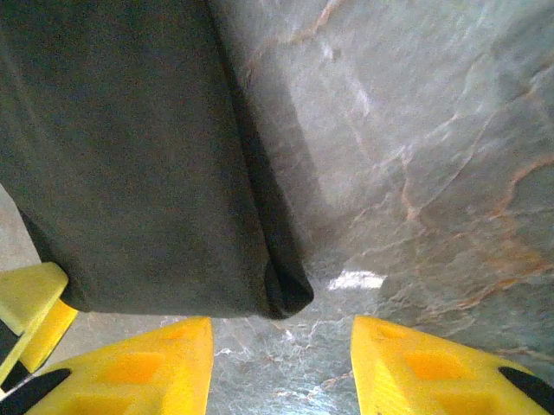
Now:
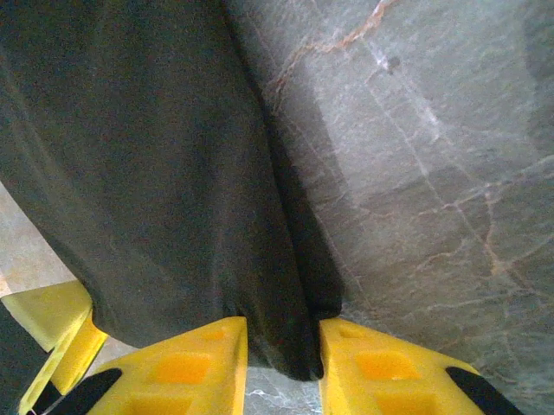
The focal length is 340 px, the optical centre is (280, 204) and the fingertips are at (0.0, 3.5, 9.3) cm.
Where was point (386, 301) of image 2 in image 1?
[332, 250]
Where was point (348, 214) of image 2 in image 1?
[302, 177]
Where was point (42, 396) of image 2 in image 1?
[11, 373]
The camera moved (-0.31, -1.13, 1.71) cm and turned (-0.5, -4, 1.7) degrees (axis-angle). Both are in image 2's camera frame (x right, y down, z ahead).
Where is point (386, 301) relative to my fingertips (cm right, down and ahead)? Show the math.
Match in image 1: (332, 250)
Lens distortion: small
With the camera's turn undone = (332, 250) rotated by (0.5, 4, -1.7) degrees = (358, 246)
Parallax in y = 246 - 301 = -55 px
Pixels from centre = 246 - 204 = 42 px
Depth = (focal length × move down - pixels from centre × move ahead) / parallax = (340 × (-1.13) - 42 × 1.71) / (-55) = (-384.2 - 71.82) / (-55) = -456.02 / (-55) = 8.3 cm
Right of the camera = (x - centre x) × depth / focal length = (386 - 280) × 8.3 / 340 = 2.6 cm
Down from the camera = (y - centre y) × depth / focal length = (301 - 204) × 8.3 / 340 = 2.4 cm
Offset = (right, down, depth) - fingertips = (2.6, 2.4, 8.3) - (0.0, 3.5, 9.3) = (2.6, -1.1, -1.0) cm
Would closing now pinch that exact spot? maybe
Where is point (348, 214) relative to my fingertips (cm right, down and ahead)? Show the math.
Match in image 1: (302, 177)
Lens distortion: small
With the camera's turn undone = (302, 177) rotated by (0.5, 4, -1.7) degrees = (325, 173)
Parallax in y = 173 - 214 = -41 px
Pixels from centre = 173 - 204 = -31 px
Depth = (focal length × move down - pixels from centre × move ahead) / parallax = (340 × (-1.13) - (-31) × 1.71) / (-41) = (-384.2 - (-53.01)) / (-41) = -331.19 / (-41) = 8.1 cm
Right of the camera = (x - centre x) × depth / focal length = (348 - 280) × 8.1 / 340 = 1.6 cm
Down from the camera = (y - centre y) × depth / focal length = (214 - 204) × 8.1 / 340 = 0.2 cm
Offset = (right, down, depth) - fingertips = (1.6, 0.2, 8.1) - (0.0, 3.5, 9.3) = (1.6, -3.3, -1.2) cm
Would closing now pinch that exact spot? no
